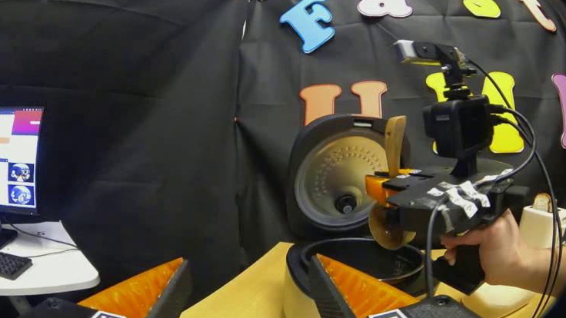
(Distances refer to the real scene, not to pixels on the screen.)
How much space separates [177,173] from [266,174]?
33.5 cm

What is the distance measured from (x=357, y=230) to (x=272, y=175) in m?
0.527

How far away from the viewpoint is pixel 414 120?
693 mm

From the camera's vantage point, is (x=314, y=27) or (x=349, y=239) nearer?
(x=349, y=239)

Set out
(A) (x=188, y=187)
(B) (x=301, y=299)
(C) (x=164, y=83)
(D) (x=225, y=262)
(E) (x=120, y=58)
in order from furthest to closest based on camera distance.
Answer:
(D) (x=225, y=262) → (A) (x=188, y=187) → (C) (x=164, y=83) → (E) (x=120, y=58) → (B) (x=301, y=299)

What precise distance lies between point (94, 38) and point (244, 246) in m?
1.085

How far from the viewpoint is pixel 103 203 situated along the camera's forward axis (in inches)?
23.80

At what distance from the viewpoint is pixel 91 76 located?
54.0cm

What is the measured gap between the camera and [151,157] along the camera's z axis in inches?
28.75

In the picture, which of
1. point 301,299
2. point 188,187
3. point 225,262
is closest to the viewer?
point 301,299

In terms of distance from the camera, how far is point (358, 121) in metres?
0.359

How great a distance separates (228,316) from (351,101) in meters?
0.795

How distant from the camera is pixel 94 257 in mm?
561

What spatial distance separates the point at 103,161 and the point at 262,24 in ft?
3.132

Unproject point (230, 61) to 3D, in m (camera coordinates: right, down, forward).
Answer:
(-0.217, -0.482, 0.956)

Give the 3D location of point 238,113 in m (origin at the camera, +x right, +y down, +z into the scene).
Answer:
(-0.182, -0.214, 0.972)

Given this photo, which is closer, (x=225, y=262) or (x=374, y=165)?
(x=374, y=165)

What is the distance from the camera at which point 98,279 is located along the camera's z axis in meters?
0.324

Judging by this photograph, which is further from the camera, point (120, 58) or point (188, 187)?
point (188, 187)

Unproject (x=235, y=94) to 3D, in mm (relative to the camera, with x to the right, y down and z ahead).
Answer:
(-195, -309, 984)

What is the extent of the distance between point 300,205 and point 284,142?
1.656ft

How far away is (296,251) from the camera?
0.372 meters

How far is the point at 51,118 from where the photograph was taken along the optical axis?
1.510 ft
